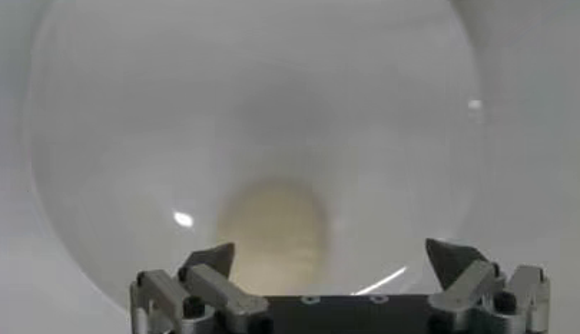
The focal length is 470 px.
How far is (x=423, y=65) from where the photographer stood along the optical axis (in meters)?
0.339

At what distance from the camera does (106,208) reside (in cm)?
33.5

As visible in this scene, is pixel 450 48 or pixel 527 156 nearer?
pixel 450 48

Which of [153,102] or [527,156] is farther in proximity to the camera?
[527,156]

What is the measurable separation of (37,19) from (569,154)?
41.3cm

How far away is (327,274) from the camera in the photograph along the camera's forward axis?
0.363 meters

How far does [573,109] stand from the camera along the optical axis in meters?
0.368

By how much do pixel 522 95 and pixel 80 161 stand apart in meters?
0.331

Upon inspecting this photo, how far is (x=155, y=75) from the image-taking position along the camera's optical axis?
32.9cm

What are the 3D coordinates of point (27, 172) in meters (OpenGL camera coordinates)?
(-0.172, -0.003, -0.317)

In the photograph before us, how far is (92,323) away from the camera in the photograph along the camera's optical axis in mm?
358

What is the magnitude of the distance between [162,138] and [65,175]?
0.068m

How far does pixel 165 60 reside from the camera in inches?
12.91

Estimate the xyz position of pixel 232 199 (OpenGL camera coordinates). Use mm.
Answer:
(-41, -24, -350)

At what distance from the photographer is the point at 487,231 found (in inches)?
14.85

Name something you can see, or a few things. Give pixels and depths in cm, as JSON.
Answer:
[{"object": "bun", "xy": [272, 231], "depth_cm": 35.5}]

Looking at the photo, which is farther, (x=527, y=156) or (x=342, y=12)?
(x=527, y=156)

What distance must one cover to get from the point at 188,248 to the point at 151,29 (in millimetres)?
157
